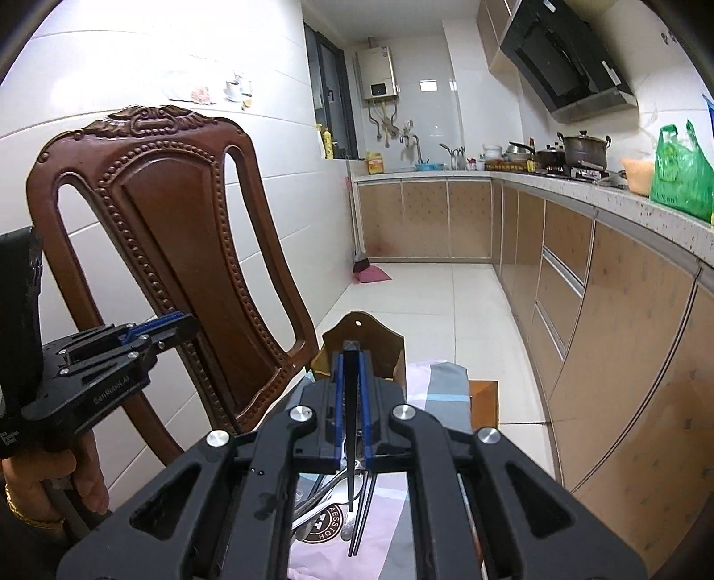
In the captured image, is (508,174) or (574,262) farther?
(508,174)

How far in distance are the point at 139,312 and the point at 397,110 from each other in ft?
8.605

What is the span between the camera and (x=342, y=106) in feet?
6.886

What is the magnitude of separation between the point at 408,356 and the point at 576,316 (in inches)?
32.14

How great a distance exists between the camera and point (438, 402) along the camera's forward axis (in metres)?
0.457

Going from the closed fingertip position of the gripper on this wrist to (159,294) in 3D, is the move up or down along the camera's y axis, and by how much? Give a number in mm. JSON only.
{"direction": "up", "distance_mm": 33}

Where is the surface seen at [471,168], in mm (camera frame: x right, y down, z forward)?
(981, -1019, 1964)

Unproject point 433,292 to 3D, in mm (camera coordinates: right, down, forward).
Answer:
(552, 9, 1832)

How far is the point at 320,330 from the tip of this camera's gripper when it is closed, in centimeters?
146.7

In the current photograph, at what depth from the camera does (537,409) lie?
0.806 m

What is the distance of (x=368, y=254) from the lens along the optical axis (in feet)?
8.216

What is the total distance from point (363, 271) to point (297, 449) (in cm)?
218.0

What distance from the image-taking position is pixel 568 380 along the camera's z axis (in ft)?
2.040

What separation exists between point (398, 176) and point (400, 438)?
2.298 metres

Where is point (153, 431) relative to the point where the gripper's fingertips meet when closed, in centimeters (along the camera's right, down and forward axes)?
(-24.6, 13.5, 10.8)

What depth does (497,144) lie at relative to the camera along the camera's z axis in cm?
188.4

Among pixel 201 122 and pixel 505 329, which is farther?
pixel 505 329

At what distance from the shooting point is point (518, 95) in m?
1.577

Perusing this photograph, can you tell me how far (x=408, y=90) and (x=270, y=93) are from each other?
168.9 centimetres

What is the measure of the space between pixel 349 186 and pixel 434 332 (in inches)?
53.08

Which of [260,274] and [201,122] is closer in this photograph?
[201,122]

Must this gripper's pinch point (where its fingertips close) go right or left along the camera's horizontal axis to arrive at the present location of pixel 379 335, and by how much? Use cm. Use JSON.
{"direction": "right", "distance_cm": 4.1}

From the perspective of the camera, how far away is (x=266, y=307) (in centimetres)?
113.8

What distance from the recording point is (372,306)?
70.98 inches

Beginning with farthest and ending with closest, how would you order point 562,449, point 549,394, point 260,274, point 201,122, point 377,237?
point 377,237 → point 260,274 → point 549,394 → point 562,449 → point 201,122

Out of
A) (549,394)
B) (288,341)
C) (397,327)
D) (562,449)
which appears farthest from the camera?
(397,327)

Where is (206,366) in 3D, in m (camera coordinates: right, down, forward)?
(-0.216, 0.111, 0.354)
